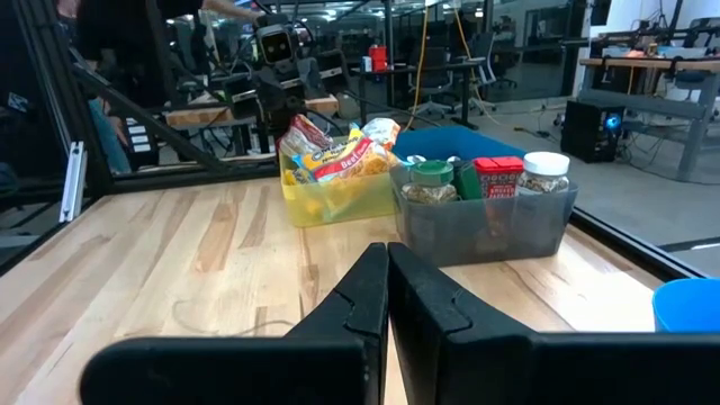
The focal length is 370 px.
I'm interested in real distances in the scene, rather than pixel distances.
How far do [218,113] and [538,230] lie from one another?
156.2 centimetres

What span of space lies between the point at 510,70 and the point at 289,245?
201.40 inches

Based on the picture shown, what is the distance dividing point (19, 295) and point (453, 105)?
4677 mm

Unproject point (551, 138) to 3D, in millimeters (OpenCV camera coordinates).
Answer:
(1993, -623, 3739)

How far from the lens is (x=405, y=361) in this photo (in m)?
0.082

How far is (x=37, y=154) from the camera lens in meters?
0.763

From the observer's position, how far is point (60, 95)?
626 mm

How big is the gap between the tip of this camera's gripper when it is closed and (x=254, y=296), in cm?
31.1

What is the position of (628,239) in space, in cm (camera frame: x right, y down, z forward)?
(29.6, 4.4, 39.6)

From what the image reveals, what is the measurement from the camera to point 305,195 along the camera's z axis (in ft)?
1.648

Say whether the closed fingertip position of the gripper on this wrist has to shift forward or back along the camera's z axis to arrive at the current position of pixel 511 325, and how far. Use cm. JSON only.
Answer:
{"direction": "back", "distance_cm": 5.0}

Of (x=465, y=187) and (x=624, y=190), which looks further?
(x=624, y=190)

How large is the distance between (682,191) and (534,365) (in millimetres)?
3341

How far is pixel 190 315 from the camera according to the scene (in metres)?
0.359

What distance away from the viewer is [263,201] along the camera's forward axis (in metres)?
0.626

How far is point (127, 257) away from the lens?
1.560ft

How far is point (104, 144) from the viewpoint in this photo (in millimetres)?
690

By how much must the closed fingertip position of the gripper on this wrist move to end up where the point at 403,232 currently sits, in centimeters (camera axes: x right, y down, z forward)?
(4.3, 2.1, 32.8)

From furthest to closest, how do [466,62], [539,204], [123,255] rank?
[466,62], [123,255], [539,204]

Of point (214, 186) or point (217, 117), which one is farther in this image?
point (217, 117)

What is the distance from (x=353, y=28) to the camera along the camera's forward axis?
411.0cm

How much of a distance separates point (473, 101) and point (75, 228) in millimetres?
4880

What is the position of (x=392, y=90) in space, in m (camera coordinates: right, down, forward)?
(0.382, -1.242, 4.167)

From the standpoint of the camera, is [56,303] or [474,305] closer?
[474,305]

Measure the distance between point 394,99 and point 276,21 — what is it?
151.46 inches

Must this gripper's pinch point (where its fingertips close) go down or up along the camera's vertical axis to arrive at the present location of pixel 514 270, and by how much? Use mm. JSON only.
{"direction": "down", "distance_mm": 58}

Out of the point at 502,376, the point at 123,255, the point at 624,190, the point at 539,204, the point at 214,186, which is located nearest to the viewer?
the point at 502,376
